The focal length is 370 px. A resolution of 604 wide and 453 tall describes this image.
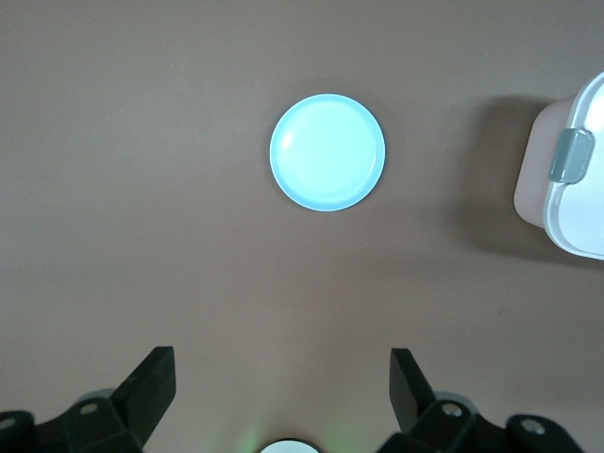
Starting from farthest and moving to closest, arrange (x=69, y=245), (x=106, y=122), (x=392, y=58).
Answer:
(x=69, y=245) → (x=106, y=122) → (x=392, y=58)

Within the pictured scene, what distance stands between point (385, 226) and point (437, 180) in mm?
115

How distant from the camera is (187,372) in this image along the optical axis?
27.42 inches

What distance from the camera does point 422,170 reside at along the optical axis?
1.994 ft

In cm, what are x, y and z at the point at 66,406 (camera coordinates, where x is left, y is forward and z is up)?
(47.5, 72.2, -35.0)

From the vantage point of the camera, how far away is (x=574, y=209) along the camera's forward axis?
454mm

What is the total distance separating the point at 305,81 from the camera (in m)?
0.59

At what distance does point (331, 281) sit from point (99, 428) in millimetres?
566

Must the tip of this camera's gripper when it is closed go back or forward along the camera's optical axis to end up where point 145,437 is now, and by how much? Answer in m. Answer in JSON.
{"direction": "back", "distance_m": 0.035}

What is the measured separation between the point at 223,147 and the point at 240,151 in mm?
29

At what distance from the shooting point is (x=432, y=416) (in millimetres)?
103

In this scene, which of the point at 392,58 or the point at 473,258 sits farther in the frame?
the point at 473,258

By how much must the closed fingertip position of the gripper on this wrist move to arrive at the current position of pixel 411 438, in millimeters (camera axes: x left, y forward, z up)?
(-36, -78, 13)

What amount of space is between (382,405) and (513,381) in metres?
0.25

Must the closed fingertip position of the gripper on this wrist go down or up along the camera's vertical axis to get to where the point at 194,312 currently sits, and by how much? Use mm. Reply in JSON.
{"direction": "down", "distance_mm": 89}

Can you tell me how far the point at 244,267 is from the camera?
652 mm

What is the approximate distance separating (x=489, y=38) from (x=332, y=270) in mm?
448

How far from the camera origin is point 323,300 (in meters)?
0.66

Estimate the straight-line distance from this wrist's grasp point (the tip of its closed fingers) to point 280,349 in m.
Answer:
0.54

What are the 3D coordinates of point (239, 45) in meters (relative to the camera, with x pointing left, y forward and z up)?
(0.105, 0.583, 0.296)

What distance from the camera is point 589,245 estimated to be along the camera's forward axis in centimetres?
46.2

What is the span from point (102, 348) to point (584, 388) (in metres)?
0.91

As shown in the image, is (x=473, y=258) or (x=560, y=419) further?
(x=560, y=419)

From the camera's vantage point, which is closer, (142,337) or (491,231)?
(491,231)

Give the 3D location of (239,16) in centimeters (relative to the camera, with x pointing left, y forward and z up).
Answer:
(10.4, 57.5, 33.9)

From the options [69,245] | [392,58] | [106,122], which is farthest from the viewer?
[69,245]

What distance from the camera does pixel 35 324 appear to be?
27.22 inches
